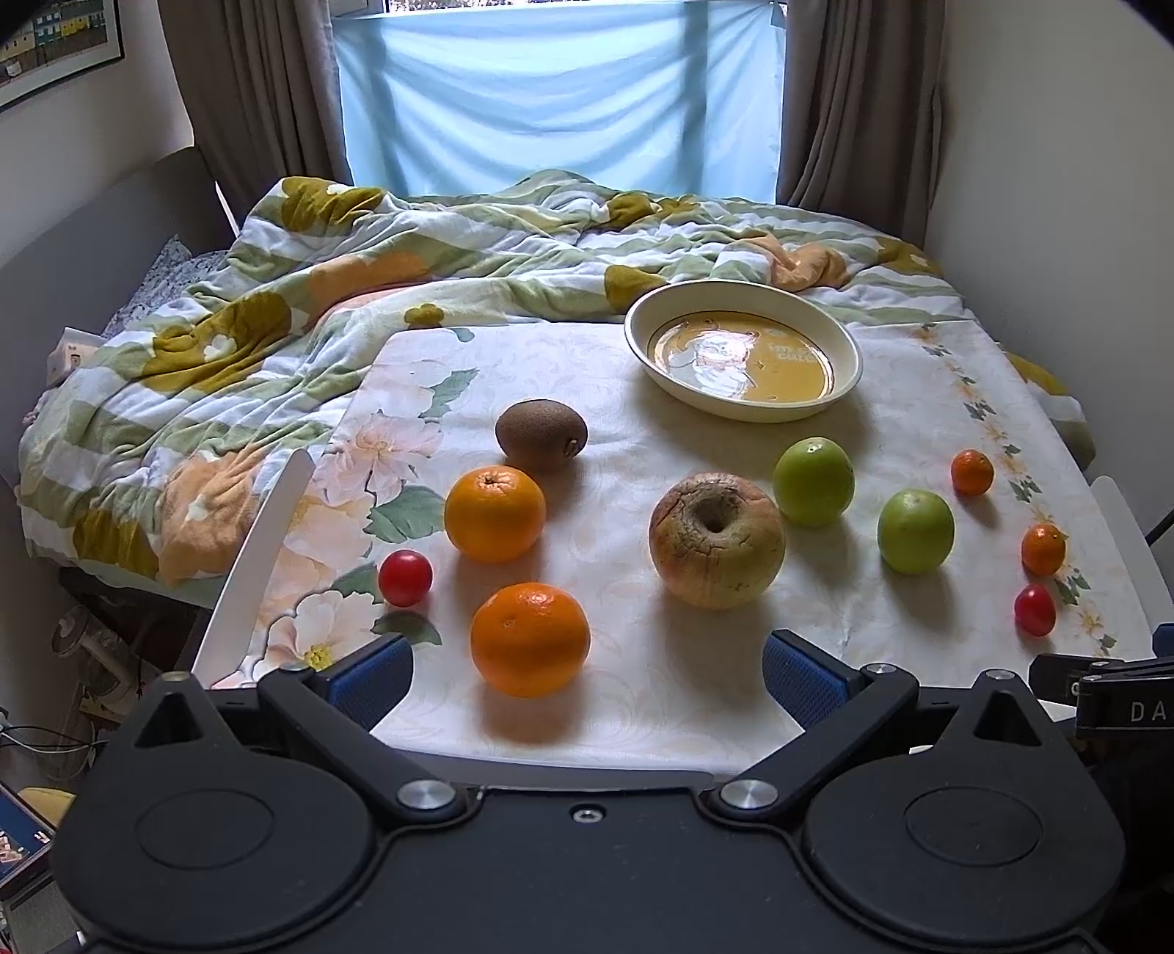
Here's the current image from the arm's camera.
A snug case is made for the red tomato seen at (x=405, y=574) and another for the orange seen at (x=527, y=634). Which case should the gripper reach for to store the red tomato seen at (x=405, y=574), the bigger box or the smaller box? The smaller box.
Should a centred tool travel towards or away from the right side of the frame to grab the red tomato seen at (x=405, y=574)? Away from.
